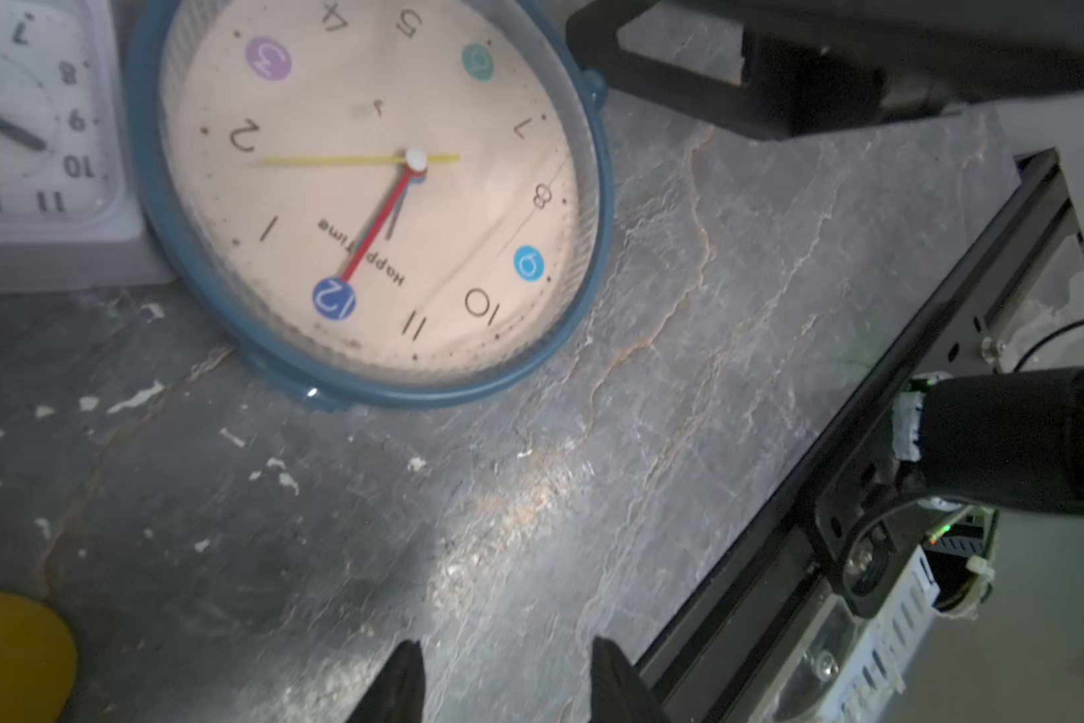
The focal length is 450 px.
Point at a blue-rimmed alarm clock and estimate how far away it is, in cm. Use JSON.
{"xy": [373, 186], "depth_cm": 12.0}
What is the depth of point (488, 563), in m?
0.156
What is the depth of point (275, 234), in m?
0.108
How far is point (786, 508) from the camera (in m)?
0.217
